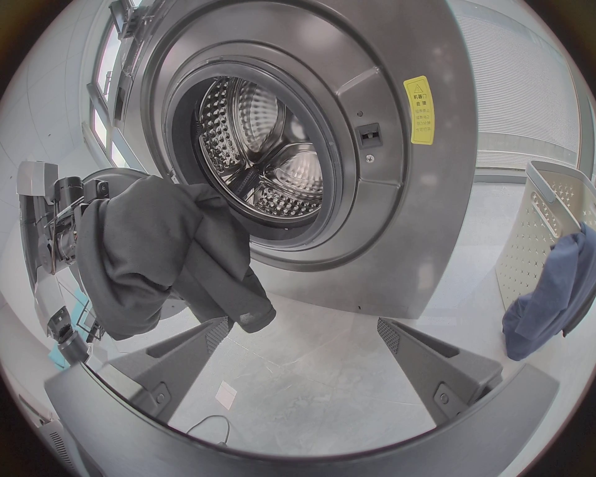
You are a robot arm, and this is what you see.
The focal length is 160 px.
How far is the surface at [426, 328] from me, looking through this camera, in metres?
0.326 m
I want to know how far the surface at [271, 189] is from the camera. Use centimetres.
58.6 cm
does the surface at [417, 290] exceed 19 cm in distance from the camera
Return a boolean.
true
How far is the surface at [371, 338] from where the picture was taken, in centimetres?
37.9 cm
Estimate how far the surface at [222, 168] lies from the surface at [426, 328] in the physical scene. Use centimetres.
78.0 cm
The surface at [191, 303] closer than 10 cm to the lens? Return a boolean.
false
